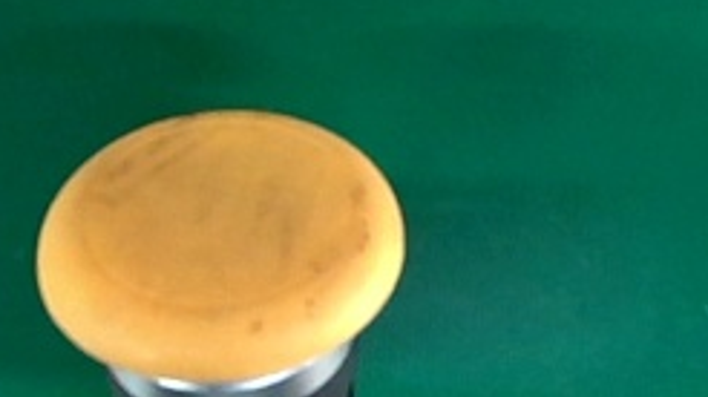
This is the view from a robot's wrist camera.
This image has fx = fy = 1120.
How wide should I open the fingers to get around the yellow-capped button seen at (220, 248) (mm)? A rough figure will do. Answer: 41 mm
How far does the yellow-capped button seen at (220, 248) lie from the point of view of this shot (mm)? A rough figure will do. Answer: 123 mm
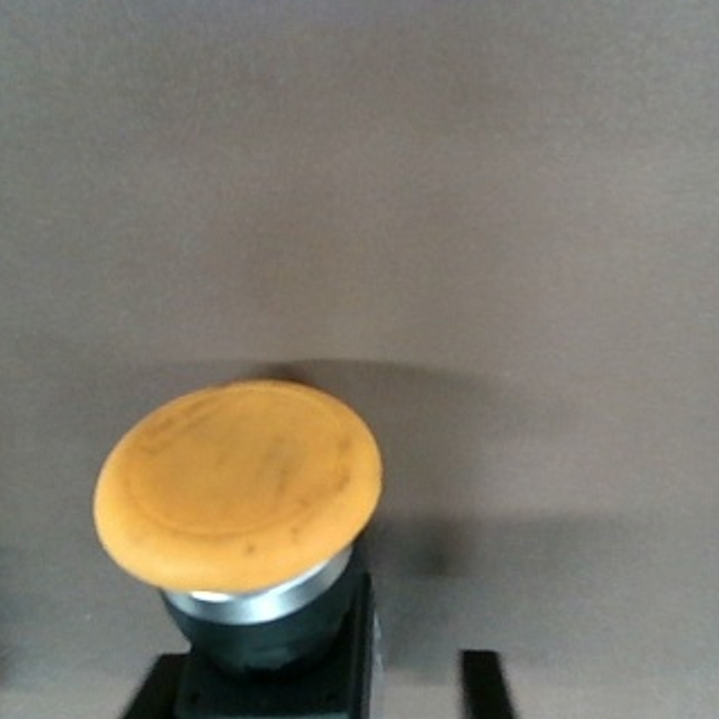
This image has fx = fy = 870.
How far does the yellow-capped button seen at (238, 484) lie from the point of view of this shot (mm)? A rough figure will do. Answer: 117 mm
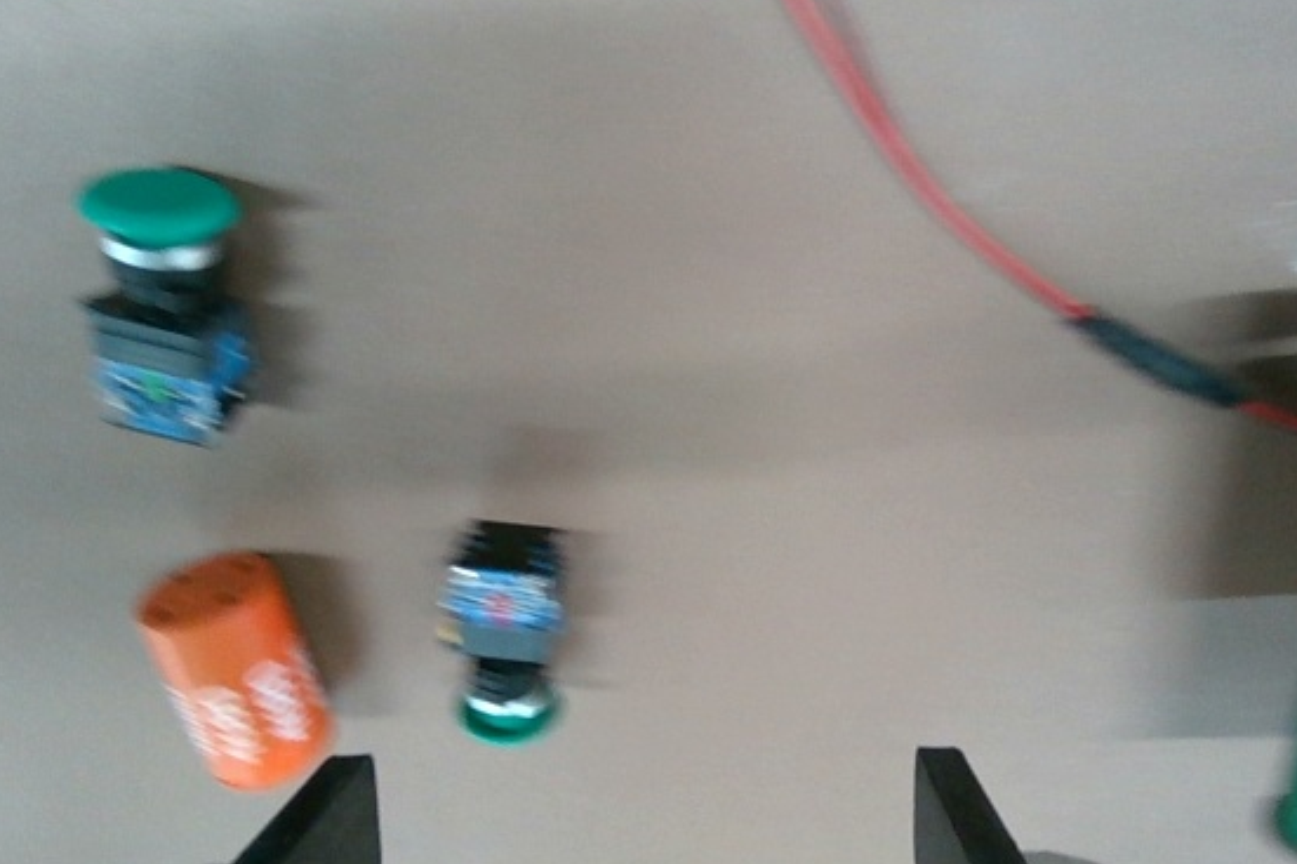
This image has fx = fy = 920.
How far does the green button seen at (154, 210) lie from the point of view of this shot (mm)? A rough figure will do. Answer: 252 mm
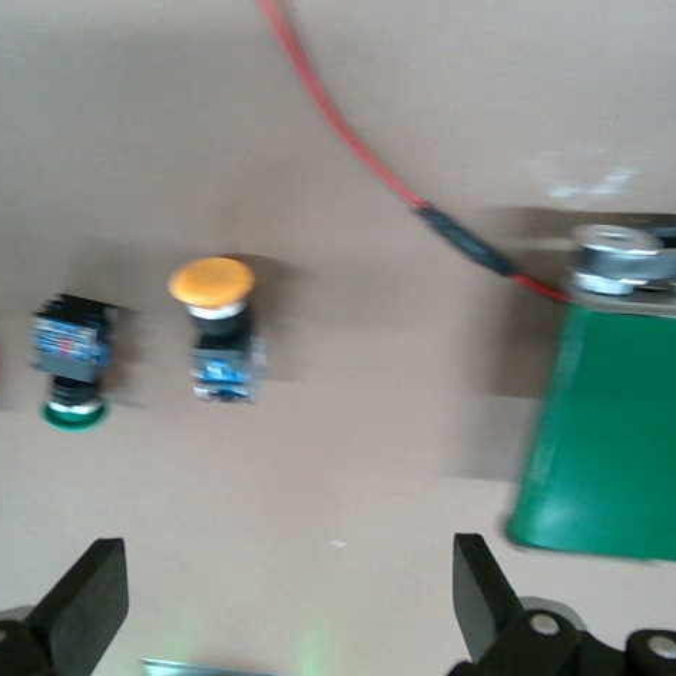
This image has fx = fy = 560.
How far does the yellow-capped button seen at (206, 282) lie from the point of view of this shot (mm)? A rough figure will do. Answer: 280 mm
